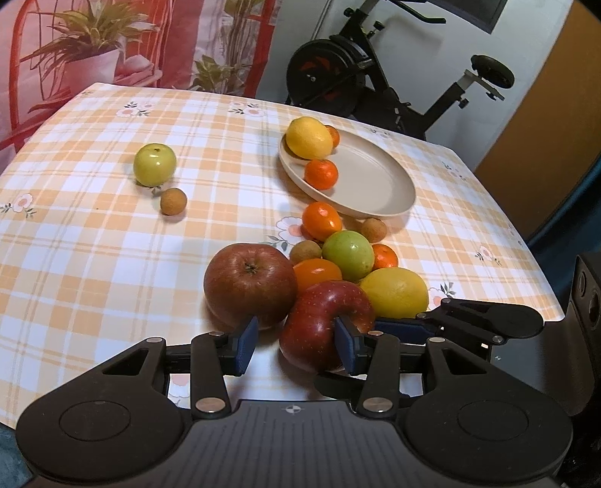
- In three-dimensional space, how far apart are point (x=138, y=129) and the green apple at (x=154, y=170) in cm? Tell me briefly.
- 15.1 centimeters or so.
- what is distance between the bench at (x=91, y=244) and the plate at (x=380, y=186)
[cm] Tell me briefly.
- It's about 36.2 centimeters.
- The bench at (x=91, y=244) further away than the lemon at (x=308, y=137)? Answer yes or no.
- no
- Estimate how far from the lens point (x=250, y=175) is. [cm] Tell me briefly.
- Roughly 32.8 centimeters.
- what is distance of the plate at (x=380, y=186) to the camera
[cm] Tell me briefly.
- The plate at (x=380, y=186) sits about 38.9 centimeters away.
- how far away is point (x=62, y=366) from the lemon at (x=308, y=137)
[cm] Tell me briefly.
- approx 35.3 centimeters
